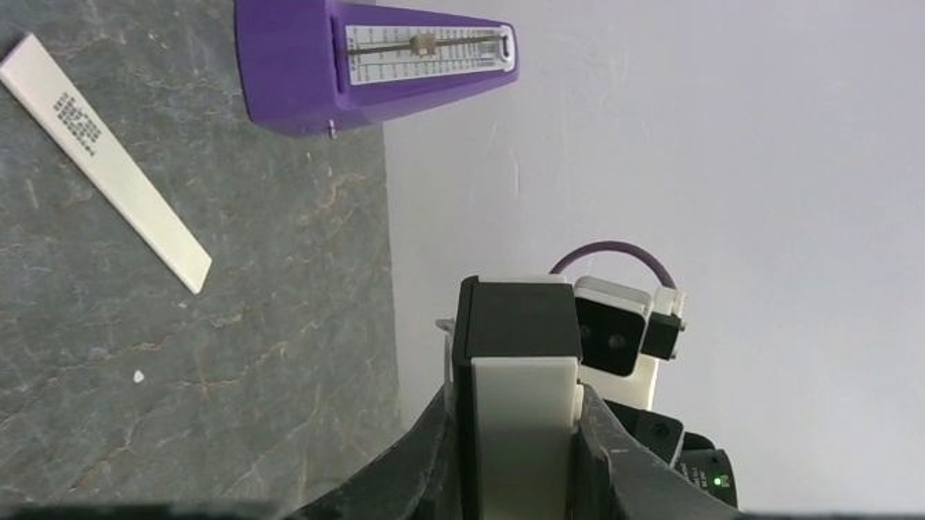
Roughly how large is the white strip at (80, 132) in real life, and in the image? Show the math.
Actual size: about 14.8 cm
Edges: (11, 51), (205, 277)
Size in the image = sqrt((205 - 11)^2 + (277 - 51)^2) = 298 px
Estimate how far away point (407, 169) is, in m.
0.832
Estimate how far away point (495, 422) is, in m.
0.110
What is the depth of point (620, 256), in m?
0.819
